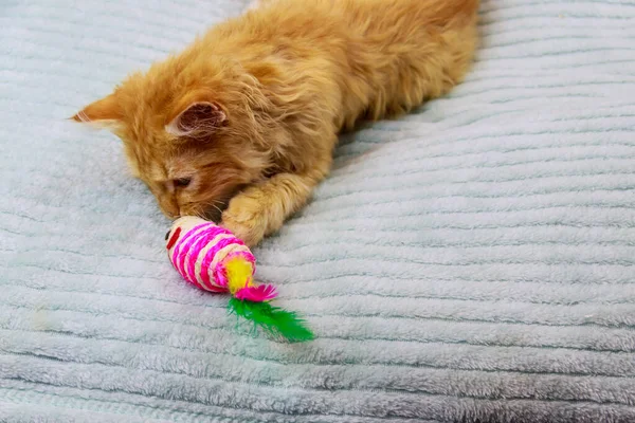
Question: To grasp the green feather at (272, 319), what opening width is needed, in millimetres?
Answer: Looks like 16 millimetres.

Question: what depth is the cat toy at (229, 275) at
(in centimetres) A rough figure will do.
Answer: About 46 centimetres.

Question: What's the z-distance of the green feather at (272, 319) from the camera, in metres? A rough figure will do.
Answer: 0.45 metres, roughly.

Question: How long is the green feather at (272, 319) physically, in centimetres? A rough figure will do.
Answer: around 5 centimetres

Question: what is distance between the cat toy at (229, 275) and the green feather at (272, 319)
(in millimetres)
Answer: Somewhere around 38 millimetres.

